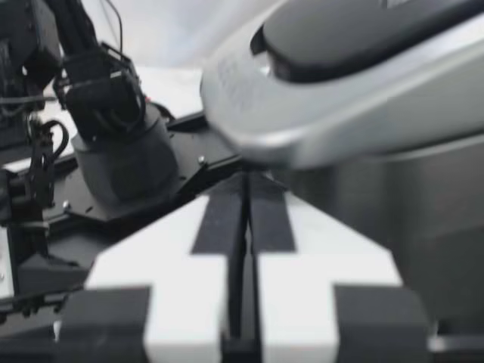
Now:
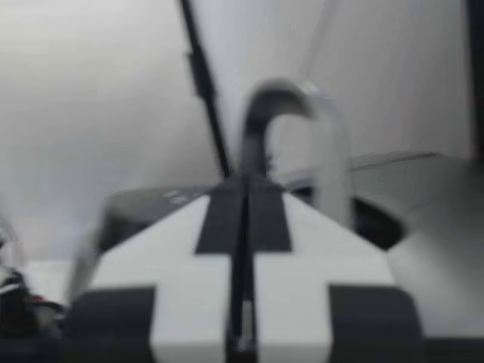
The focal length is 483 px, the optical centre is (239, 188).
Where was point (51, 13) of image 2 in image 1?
out of view
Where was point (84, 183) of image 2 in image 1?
out of view
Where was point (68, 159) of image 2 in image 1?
out of view
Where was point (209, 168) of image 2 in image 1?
out of view
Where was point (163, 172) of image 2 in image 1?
out of view
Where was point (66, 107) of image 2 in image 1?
out of view
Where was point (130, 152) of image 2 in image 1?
out of view
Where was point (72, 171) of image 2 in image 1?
out of view
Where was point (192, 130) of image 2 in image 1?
out of view
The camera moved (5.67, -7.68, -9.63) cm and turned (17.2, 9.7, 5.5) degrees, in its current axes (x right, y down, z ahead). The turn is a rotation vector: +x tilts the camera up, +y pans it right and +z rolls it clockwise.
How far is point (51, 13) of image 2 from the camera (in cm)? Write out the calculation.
Match in image 1: out of view, so can't triangulate
Estimated depth ≈ 84.0 cm
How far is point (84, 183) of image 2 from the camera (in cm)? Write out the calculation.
Match in image 1: out of view, so can't triangulate
Estimated depth ≈ 92.5 cm
